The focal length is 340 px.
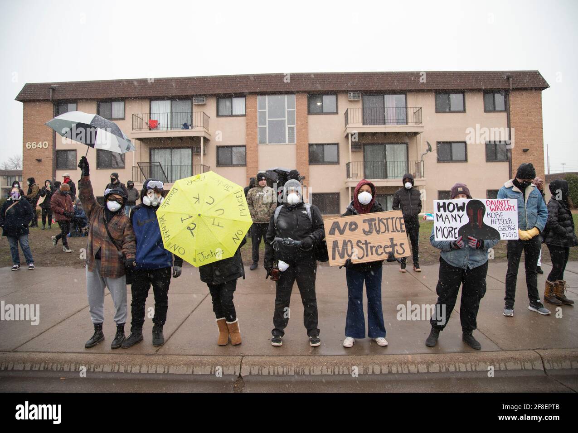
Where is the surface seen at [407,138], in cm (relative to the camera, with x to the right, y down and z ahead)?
(727, -480, 2068)

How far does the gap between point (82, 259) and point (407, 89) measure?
19.2 meters

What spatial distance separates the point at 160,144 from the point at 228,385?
20.4m

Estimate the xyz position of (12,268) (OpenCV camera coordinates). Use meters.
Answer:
(-6.28, 1.18, 7.60)

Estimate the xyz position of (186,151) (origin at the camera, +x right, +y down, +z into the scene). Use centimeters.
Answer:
(-658, -418, 2144)

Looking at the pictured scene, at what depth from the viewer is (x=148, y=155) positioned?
2155 centimetres

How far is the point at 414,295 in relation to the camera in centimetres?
577

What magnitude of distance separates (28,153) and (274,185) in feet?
69.3

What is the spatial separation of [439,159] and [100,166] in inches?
831

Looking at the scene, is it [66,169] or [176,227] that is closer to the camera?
[176,227]

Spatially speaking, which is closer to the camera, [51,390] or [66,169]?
[51,390]

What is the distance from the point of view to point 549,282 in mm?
5312

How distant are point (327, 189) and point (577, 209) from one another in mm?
18961

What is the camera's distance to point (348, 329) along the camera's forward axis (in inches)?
159

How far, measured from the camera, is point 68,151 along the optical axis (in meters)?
21.5

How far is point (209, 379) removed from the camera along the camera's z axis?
11.5 feet

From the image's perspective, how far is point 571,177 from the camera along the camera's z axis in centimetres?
2436

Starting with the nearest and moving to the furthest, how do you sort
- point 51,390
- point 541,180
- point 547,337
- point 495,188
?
point 51,390
point 547,337
point 541,180
point 495,188

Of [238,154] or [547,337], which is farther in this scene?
[238,154]

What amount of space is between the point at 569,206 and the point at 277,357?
507cm

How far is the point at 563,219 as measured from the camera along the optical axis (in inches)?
202

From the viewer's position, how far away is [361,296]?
13.1 feet

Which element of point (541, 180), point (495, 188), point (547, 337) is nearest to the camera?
point (547, 337)
